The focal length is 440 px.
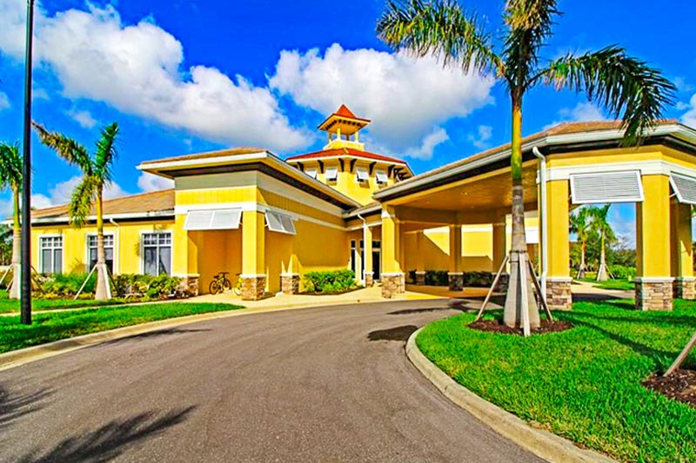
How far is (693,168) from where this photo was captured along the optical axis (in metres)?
13.7

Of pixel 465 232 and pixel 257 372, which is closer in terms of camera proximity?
pixel 257 372

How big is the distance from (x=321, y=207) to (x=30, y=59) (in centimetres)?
1652

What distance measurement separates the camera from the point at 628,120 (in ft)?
32.1

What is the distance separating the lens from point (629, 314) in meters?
11.6

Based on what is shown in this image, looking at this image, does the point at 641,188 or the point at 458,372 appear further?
the point at 641,188

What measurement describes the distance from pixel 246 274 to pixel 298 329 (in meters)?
7.47

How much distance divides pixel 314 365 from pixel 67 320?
8081mm

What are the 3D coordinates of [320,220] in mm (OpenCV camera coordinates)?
(-1599, -660, 25422)

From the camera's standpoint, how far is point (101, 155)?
55.1 feet

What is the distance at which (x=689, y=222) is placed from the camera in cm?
1653

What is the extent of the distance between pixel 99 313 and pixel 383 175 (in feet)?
82.3

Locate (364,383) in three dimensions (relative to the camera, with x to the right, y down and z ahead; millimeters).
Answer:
(245, 2199, 6293)

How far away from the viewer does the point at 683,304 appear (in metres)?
13.7

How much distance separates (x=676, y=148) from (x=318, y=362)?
1262 cm

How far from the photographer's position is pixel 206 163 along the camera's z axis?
1809cm

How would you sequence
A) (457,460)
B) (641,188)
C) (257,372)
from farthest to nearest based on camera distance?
1. (641,188)
2. (257,372)
3. (457,460)

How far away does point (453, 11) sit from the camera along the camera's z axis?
10016 mm

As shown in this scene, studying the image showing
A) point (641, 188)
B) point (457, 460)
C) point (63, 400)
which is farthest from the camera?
point (641, 188)

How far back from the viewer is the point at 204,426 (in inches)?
185

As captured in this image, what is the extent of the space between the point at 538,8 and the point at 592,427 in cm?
852

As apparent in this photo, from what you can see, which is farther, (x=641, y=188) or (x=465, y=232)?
(x=465, y=232)

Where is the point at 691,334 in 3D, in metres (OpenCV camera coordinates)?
(6.54, 1.96, 8.30)
